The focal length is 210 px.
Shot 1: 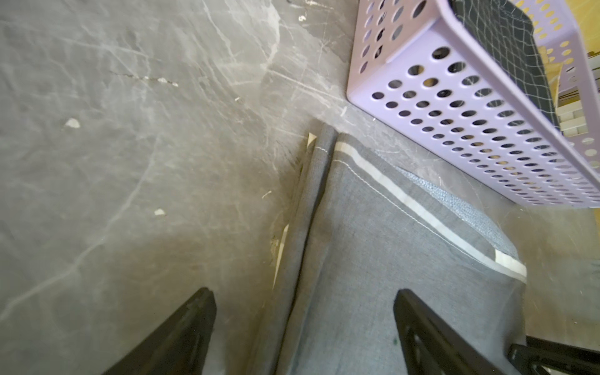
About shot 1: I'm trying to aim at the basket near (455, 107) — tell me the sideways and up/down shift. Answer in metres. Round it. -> right by 0.11, then up by 0.07
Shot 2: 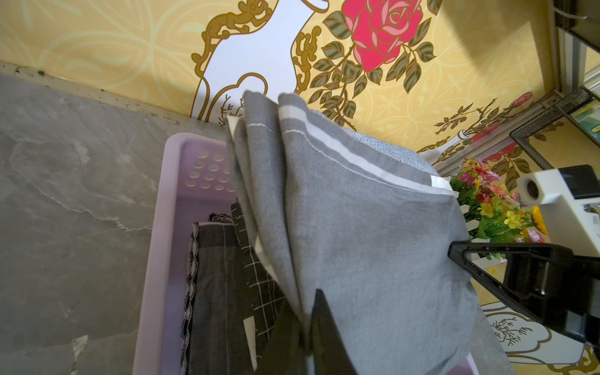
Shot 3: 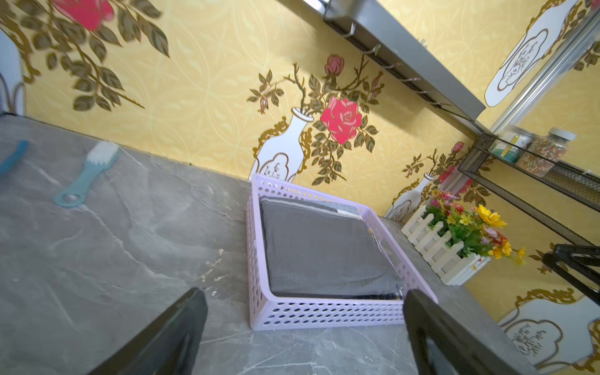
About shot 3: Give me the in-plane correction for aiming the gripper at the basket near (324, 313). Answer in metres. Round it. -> right by 0.03, then down by 0.20
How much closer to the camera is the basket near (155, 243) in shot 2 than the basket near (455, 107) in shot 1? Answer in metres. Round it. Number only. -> 0.02
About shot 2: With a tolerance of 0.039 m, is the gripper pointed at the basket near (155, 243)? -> no
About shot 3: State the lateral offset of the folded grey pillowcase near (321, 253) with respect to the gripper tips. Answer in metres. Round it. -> right by 0.04
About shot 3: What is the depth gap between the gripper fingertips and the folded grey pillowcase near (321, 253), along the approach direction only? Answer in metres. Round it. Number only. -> 0.22
